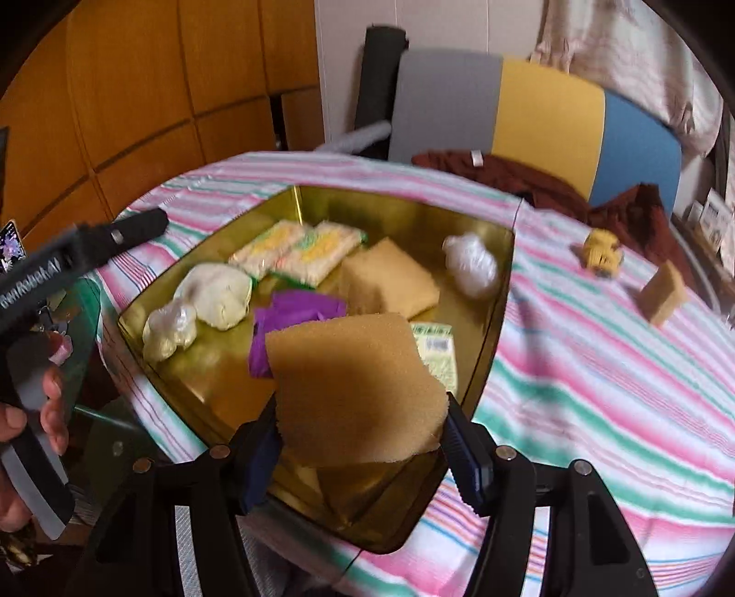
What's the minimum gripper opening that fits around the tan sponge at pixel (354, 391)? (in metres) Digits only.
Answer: 0.060
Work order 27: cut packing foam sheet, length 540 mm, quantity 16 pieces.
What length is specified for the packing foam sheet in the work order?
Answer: 540 mm
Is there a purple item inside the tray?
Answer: Yes, a purple item lies inside the tray.
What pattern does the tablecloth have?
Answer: The tablecloth has stripes in pink, green and white.
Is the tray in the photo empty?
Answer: No, the tray holds several items.
